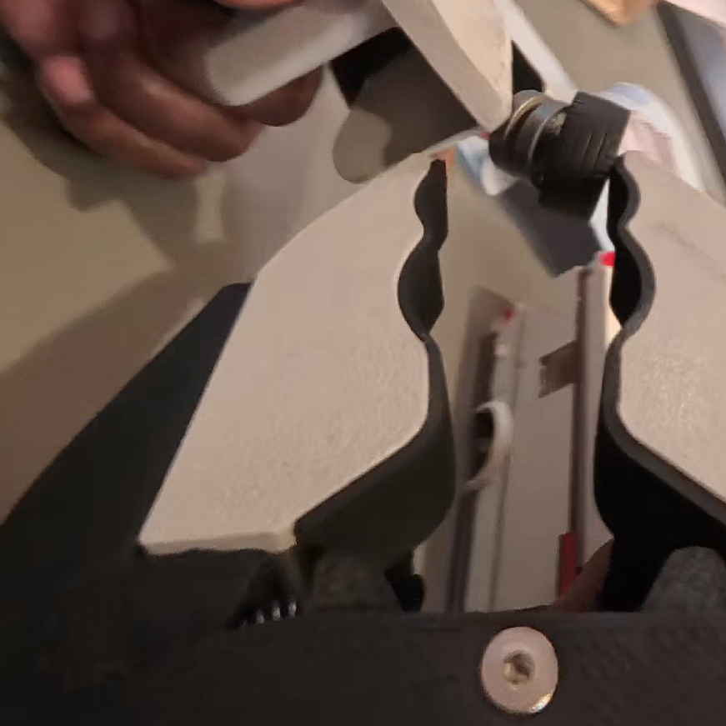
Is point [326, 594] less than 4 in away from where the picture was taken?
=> Yes.
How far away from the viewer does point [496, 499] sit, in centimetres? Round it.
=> About 24 cm.
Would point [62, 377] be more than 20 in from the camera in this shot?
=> No.
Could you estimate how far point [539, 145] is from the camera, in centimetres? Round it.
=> About 12 cm.
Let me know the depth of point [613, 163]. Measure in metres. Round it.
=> About 0.11 m.
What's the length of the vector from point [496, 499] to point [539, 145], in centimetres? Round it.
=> About 15 cm.
